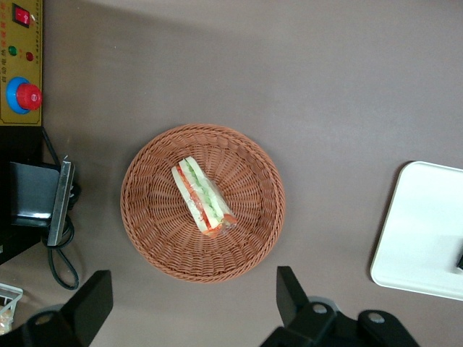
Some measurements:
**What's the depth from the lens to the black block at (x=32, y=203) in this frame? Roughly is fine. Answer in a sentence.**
The black block at (x=32, y=203) appears at a camera distance of 48 cm.

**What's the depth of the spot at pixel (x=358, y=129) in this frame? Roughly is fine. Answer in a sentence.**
The spot at pixel (x=358, y=129) appears at a camera distance of 53 cm.

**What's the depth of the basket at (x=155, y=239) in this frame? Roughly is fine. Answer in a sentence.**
The basket at (x=155, y=239) appears at a camera distance of 54 cm.

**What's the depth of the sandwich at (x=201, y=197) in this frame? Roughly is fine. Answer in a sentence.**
The sandwich at (x=201, y=197) appears at a camera distance of 45 cm.

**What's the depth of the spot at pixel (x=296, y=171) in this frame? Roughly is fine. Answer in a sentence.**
The spot at pixel (x=296, y=171) appears at a camera distance of 55 cm.

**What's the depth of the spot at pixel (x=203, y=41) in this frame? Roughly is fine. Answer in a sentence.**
The spot at pixel (x=203, y=41) appears at a camera distance of 50 cm.

